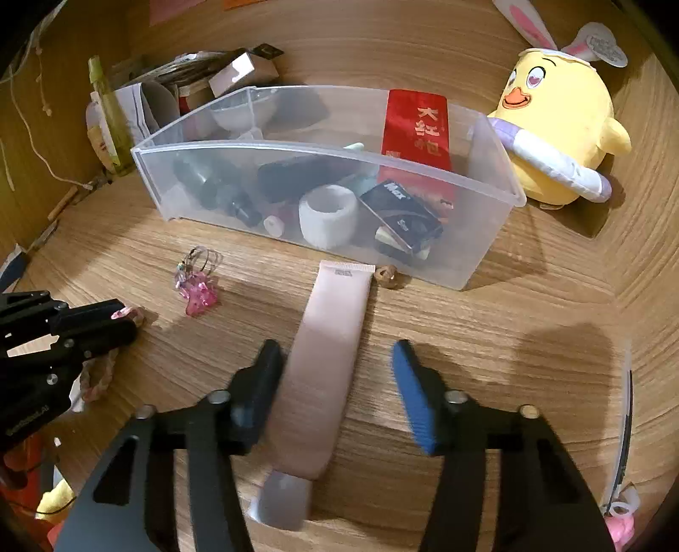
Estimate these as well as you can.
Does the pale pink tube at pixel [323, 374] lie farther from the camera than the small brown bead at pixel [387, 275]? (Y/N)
N
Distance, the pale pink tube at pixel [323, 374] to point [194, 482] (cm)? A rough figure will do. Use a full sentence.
The real-world distance between the pale pink tube at pixel [323, 374] and point [194, 482] is approximately 8 cm.
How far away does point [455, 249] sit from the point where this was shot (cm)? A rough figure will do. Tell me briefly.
The z-distance from the camera to point [455, 249] is 12 cm.
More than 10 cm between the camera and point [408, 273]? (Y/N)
Y
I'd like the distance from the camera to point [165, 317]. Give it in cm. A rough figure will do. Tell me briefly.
The range from the camera to point [165, 317] is 14 cm.
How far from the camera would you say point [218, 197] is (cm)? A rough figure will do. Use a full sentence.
Seen from the camera, point [218, 197] lies at a depth of 16 cm.
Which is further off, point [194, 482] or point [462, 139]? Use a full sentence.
Comparing point [462, 139] and point [194, 482], the more distant object is point [462, 139].
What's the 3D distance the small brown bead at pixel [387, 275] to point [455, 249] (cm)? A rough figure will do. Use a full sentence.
The straight-line distance between the small brown bead at pixel [387, 275] and point [455, 249] is 4 cm.
